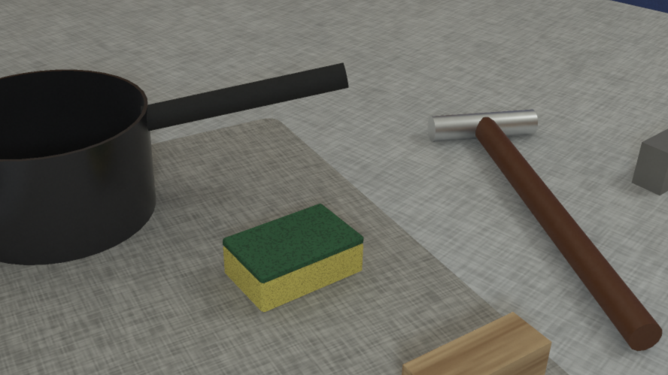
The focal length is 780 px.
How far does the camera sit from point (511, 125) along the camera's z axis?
0.802 m

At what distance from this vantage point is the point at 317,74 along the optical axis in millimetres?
647

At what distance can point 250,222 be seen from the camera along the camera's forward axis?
2.206 ft

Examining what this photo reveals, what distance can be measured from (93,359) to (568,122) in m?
0.560

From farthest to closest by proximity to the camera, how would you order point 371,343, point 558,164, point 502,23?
point 502,23 > point 558,164 > point 371,343

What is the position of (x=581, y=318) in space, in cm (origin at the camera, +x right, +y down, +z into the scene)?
(18.2, 9.6, 57.3)

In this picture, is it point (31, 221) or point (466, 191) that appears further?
point (466, 191)

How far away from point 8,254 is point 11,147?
14.5 centimetres

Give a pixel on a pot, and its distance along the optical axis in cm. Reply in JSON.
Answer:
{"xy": [105, 173], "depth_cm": 60.2}

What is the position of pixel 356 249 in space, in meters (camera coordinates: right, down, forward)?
(0.017, 0.048, 0.598)

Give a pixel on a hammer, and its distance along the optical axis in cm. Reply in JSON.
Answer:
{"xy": [552, 216], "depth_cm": 64.7}

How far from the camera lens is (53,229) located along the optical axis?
1.969 feet

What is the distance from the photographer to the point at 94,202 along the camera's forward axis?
60.6cm

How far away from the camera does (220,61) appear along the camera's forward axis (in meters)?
0.978

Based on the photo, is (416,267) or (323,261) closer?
(323,261)

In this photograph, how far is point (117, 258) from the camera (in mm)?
625

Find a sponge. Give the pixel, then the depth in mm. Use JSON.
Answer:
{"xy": [292, 256], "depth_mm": 575}

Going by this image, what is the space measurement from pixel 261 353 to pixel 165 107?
0.228 metres

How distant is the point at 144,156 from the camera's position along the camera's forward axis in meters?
0.644

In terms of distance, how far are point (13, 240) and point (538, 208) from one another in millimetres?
426
